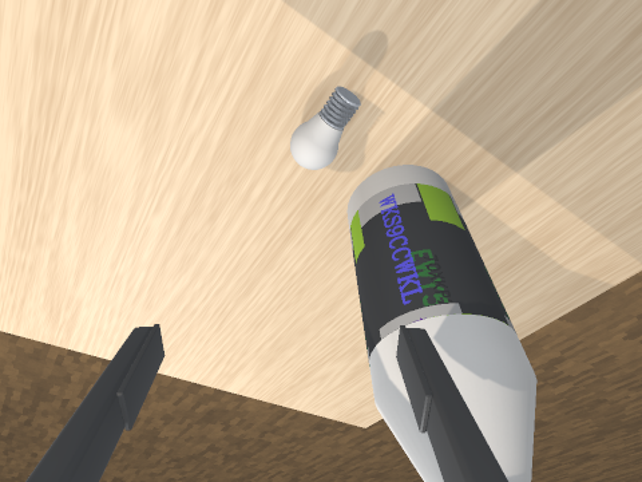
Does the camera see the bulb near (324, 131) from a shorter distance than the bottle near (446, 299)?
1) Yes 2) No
2)
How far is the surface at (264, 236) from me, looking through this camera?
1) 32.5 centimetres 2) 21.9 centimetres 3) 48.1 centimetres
2)
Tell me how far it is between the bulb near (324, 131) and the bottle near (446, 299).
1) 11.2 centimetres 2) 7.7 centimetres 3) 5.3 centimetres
2)
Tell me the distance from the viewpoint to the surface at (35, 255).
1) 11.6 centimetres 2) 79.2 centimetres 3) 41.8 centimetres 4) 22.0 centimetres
4)
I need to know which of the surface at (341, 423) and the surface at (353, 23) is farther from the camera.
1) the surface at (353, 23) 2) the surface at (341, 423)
2)
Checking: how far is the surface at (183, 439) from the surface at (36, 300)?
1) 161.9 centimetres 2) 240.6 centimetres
2)
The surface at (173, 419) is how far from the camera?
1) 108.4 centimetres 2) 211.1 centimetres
2)
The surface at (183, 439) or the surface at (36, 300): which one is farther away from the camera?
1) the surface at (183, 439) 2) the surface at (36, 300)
1)
